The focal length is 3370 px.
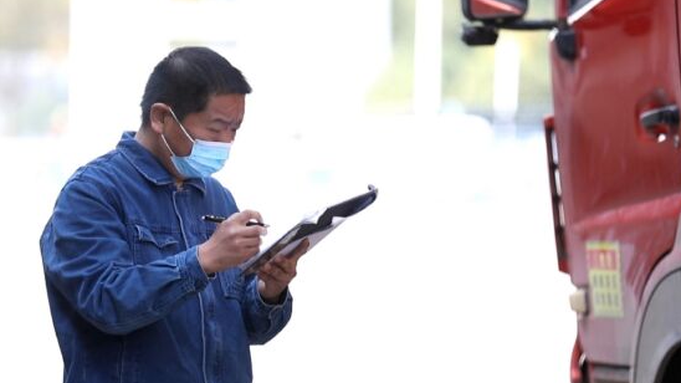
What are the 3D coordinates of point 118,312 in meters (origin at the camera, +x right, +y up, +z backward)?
(-0.49, -0.27, -7.48)

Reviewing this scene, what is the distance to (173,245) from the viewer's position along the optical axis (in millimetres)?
8030

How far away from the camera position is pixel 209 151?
8.03 meters

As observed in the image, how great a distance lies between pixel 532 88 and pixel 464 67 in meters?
2.41

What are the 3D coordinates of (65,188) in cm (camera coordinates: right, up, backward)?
(-64, 1, -786)

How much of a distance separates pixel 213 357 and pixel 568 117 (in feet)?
6.30

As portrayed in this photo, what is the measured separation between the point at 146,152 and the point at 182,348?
0.53 metres

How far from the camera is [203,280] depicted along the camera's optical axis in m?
7.58

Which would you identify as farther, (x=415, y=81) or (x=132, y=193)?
(x=415, y=81)

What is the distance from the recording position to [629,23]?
8.35 m

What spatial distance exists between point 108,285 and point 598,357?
2.13 meters

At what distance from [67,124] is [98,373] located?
1847 inches

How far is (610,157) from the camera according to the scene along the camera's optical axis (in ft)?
29.0

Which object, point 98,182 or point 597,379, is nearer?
point 98,182

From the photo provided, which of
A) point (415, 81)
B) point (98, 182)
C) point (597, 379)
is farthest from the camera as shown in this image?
point (415, 81)

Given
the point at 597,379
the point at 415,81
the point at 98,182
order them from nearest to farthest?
the point at 98,182, the point at 597,379, the point at 415,81

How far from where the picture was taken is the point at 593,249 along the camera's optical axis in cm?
923

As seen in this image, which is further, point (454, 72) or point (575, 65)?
point (454, 72)

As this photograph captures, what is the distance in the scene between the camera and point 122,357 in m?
7.79

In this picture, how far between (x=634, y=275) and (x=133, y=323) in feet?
4.53

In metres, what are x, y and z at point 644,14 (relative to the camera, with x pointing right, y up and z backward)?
(0.73, 0.42, -8.09)

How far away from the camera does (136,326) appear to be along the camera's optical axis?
756 centimetres

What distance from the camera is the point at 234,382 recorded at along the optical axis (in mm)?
8147
